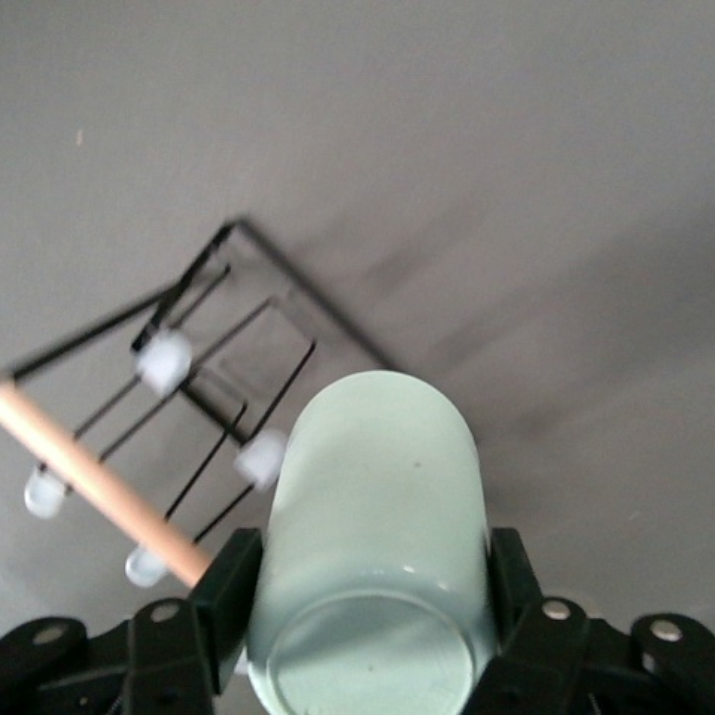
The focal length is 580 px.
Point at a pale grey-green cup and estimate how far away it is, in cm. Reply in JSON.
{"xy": [373, 621], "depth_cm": 12.0}
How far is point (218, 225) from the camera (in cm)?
38.3
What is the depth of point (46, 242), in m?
0.41
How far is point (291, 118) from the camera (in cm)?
35.1
